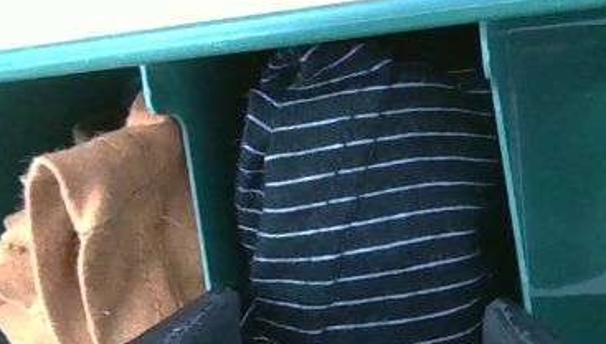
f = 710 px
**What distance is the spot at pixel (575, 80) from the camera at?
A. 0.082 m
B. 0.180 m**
B

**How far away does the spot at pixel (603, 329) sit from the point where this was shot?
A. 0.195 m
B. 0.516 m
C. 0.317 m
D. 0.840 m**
A

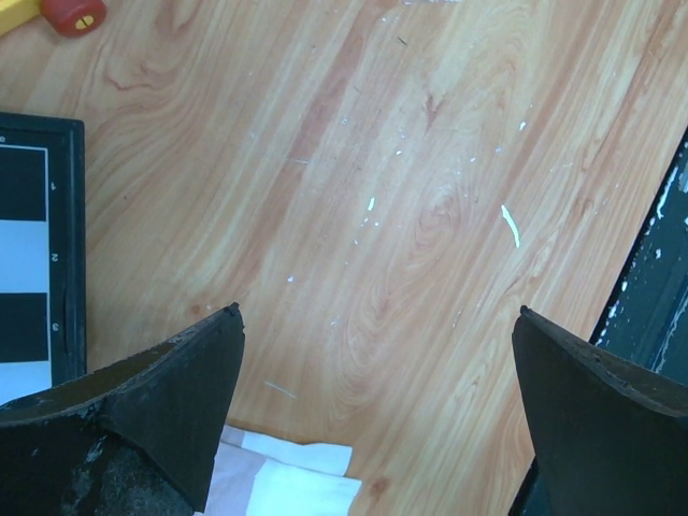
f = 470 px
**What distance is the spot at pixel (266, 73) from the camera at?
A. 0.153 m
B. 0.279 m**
B

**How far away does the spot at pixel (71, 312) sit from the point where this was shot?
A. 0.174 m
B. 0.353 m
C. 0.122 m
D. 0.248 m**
D

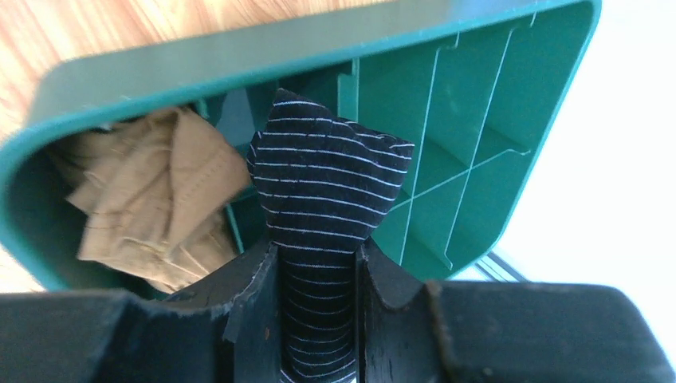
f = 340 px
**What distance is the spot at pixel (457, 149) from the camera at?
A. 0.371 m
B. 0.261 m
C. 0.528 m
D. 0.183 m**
B

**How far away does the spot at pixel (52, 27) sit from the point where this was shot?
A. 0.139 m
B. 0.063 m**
A

